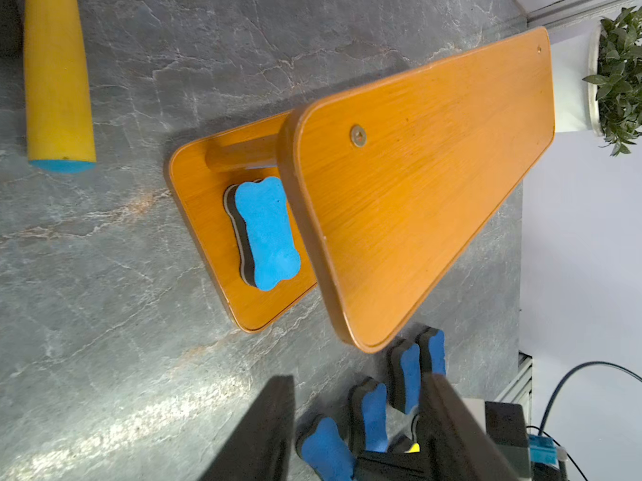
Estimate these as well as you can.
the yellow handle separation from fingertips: 18.7 cm
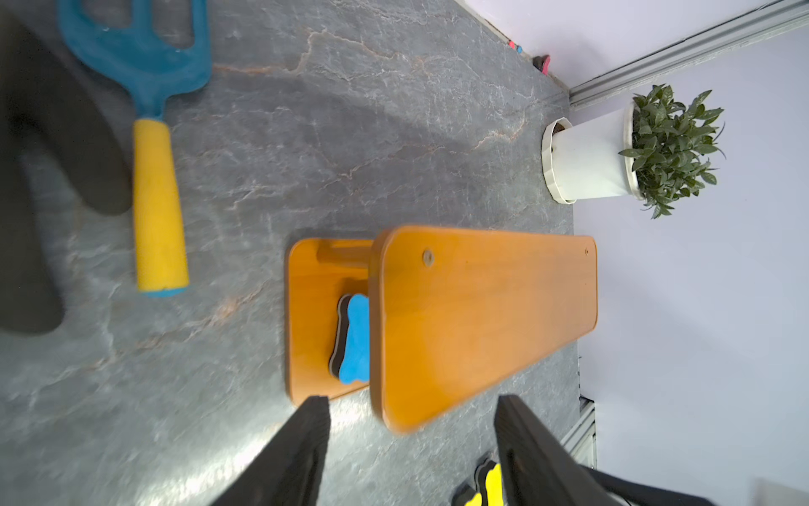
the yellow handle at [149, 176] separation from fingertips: 19.7 cm
